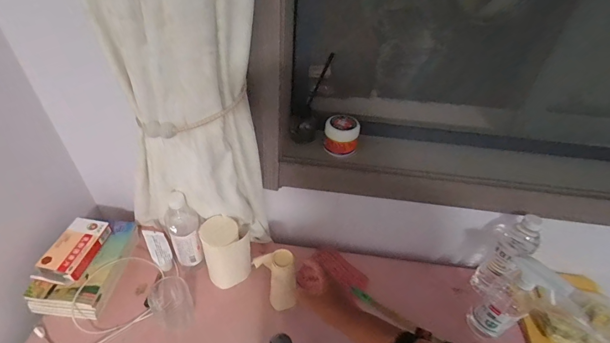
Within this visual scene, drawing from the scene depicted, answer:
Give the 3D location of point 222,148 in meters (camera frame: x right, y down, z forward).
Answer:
(-0.143, -0.039, 0.583)

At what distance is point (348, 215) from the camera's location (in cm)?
77.8

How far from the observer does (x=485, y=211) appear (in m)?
0.714

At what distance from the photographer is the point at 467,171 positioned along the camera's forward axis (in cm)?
79.8

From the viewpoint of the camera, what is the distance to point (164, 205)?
666 millimetres

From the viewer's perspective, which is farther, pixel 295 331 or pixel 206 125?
pixel 295 331

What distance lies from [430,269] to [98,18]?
31.53 inches

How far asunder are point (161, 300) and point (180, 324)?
2.97 inches

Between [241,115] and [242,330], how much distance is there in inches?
16.48

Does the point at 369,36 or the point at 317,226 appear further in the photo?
the point at 369,36

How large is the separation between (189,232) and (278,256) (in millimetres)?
193

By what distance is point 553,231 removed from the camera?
75.1cm

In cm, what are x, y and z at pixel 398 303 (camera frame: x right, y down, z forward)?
(19.8, 28.2, 73.0)

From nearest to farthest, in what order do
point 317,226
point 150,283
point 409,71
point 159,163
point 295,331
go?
point 159,163
point 295,331
point 150,283
point 317,226
point 409,71

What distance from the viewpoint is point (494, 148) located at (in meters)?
0.770

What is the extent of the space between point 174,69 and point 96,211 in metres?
0.620

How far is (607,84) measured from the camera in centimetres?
63.2

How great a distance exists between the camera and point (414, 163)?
782 mm

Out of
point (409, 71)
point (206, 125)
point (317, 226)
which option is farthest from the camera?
point (409, 71)

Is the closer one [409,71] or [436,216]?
[436,216]

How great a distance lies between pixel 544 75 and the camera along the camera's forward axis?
0.727m

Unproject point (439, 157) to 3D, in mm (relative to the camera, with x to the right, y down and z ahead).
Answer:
(297, -30, 784)

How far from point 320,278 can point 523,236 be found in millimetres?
423
